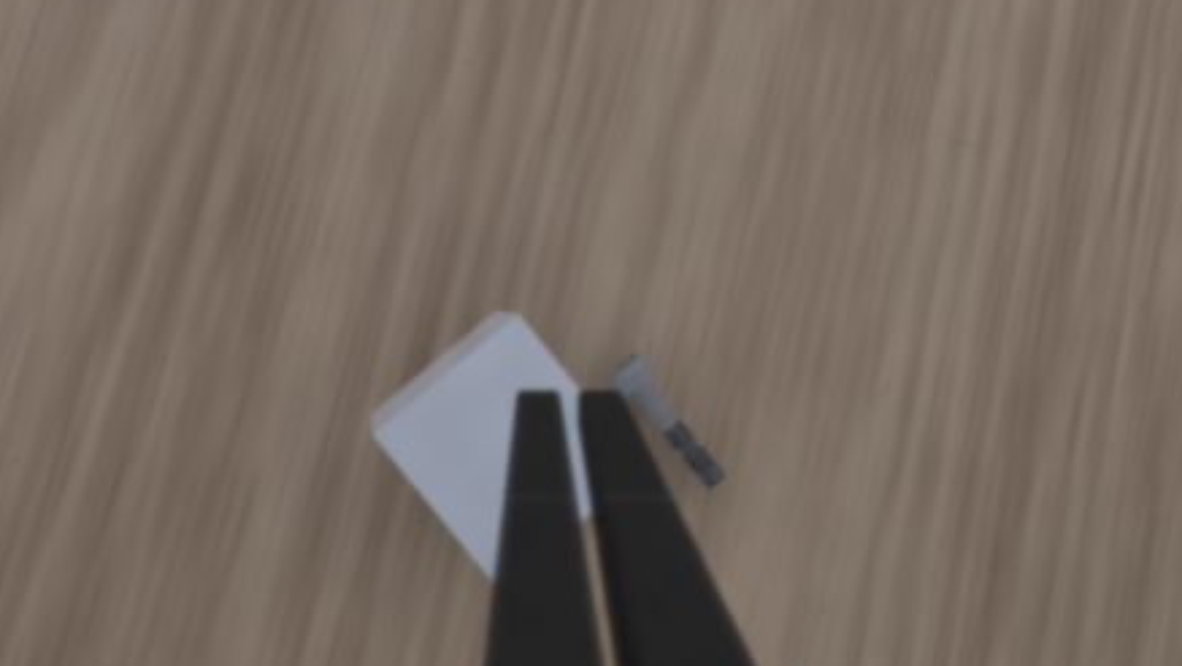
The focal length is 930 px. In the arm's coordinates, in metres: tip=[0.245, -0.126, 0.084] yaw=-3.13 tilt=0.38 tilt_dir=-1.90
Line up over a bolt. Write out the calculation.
Bolt: pixel (664, 415)
Going straight down, the gripper lands at: (494, 365)
Offset right in the picture ≈ 0.045 m
Offset up in the picture ≈ -0.014 m
Picture right, in the arm's axes = (cos(yaw), sin(yaw)) = (cos(-3.13), sin(-3.13)) = (-1.000, -0.012)
Picture up, in the arm's axes = (-sin(yaw), cos(yaw)) = (0.012, -1.000)
Move = offset right * picture right + offset up * picture up = 0.045 * (-1.000, -0.012) + (-0.014) * (0.012, -1.000) = (-0.045, 0.013) m
Goal = tip + move = (0.245, -0.126) + (-0.045, 0.013) = (0.200, -0.113) m
Distance to move = sqrt((-0.045)^2 + 0.013^2) = 0.047 m
Lined up before moving (within 0.02 m)? 0.047 >= 0.02, so no
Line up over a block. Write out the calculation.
Block: pixel (474, 429)
Going straight down, the gripper lands at: (494, 365)
Offset right in the picture ≈ -0.004 m
Offset up in the picture ≈ -0.013 m
Picture right, in the arm's axes = (cos(yaw), sin(yaw)) = (cos(-3.13), sin(-3.13)) = (-1.000, -0.012)
Picture up, in the arm's axes = (-sin(yaw), cos(yaw)) = (0.012, -1.000)
Move = offset right * picture right + offset up * picture up = -0.004 * (-1.000, -0.012) + (-0.013) * (0.012, -1.000) = (0.004, 0.013) m
Goal = tip + move = (0.245, -0.126) + (0.004, 0.013) = (0.249, -0.113) m
Distance to move = sqrt(0.004^2 + 0.013^2) = 0.014 m
Lined up before moving (within 0.02 m)? 0.014 < 0.02, so yes
